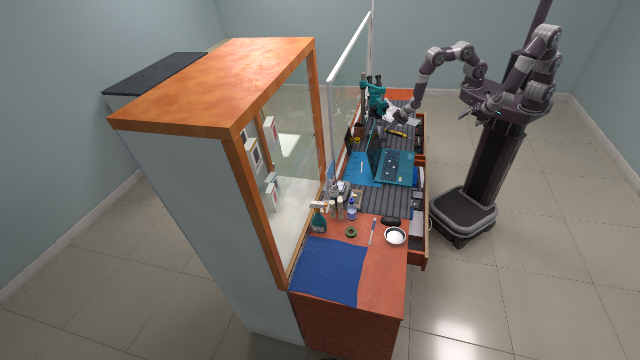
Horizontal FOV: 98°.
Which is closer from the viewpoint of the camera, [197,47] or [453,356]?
[453,356]

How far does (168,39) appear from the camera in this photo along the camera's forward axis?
3464 millimetres

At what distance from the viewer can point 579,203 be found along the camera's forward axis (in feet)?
8.13

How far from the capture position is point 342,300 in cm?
125.1

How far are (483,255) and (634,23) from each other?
9.538ft

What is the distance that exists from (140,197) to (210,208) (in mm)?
2576

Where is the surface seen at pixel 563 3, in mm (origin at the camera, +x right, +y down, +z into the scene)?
(2742, -1987, 3152)

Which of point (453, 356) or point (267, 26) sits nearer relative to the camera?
point (453, 356)

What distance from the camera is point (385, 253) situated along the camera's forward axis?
1414mm

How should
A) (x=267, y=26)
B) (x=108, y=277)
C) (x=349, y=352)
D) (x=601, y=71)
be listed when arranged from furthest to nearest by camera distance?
(x=267, y=26)
(x=601, y=71)
(x=108, y=277)
(x=349, y=352)

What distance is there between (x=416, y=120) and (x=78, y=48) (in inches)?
121.01

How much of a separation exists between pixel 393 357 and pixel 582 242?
177.7 centimetres

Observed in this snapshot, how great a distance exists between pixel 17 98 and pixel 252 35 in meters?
3.01

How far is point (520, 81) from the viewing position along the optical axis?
47.86 inches

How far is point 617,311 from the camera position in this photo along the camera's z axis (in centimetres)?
180.9

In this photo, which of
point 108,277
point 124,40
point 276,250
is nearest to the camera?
point 276,250

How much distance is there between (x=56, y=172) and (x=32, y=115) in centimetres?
50.4

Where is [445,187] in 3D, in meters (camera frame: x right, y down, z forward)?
(1.240, 0.074, 2.765)

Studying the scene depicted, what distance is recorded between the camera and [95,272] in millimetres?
2379

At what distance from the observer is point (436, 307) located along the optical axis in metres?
1.93

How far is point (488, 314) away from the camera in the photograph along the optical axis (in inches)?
73.33

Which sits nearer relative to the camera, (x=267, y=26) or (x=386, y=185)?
(x=386, y=185)

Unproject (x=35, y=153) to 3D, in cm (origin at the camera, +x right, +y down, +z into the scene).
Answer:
(-236.7, -22.0, 232.9)
